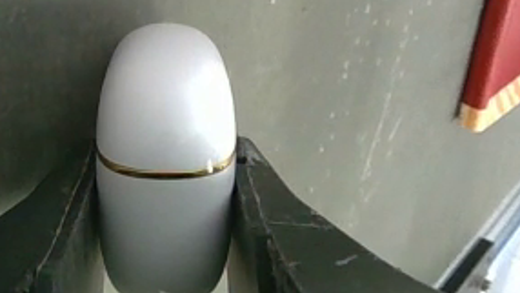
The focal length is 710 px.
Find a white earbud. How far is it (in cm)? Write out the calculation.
Pixel: (164, 108)
Opposite edges: (97, 165), (233, 165)
Size in the image = 233 - 97 = 136 px
Real size ≈ 2.5 cm
Distance = focal length · real size / size in the image = 710 · 2.5 / 136 = 13.1 cm
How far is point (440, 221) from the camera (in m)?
0.431
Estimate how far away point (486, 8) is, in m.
0.351
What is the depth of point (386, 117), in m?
0.293
